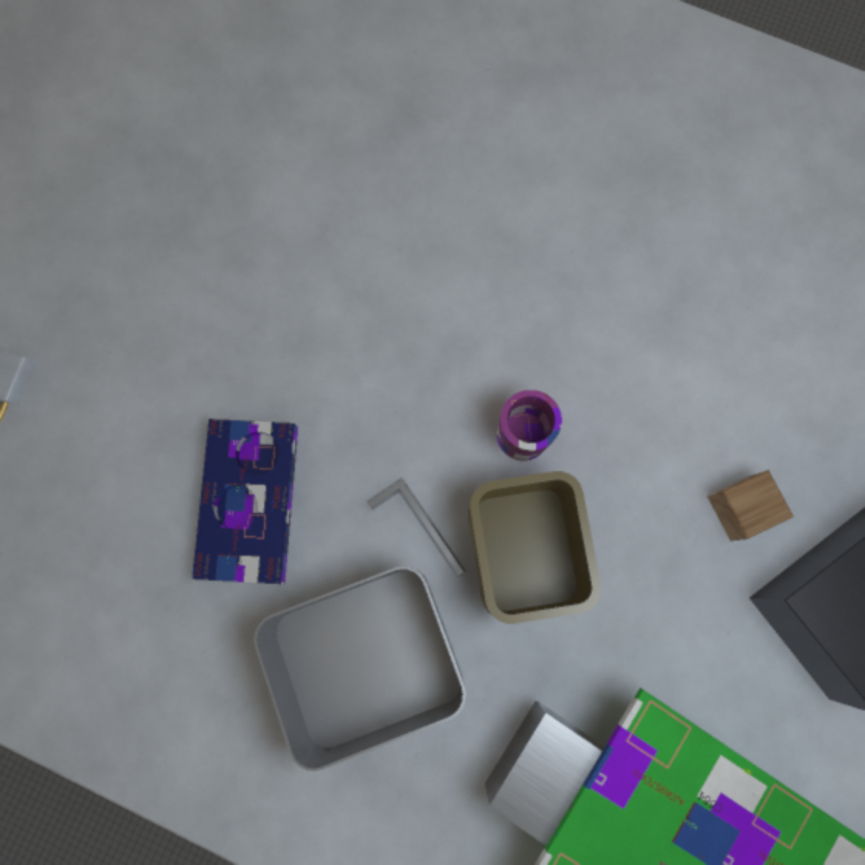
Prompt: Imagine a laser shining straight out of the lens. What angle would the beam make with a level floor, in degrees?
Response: 80

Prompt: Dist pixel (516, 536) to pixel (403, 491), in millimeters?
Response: 91

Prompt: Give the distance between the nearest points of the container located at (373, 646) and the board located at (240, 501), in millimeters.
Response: 20

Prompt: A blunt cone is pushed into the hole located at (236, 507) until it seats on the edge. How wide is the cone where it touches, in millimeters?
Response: 33

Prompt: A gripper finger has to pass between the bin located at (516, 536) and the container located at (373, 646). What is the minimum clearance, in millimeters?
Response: 32

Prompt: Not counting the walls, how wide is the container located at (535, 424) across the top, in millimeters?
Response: 34

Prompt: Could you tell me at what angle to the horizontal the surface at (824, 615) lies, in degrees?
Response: 0

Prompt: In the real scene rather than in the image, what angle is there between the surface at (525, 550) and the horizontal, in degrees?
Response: 0

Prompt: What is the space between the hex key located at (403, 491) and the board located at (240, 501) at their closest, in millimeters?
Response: 57

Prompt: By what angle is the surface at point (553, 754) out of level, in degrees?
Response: 0

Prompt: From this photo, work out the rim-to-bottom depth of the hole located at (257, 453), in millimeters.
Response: 10

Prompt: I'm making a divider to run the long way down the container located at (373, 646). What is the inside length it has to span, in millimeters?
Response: 117

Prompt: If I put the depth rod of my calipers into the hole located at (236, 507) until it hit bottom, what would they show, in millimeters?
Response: 8

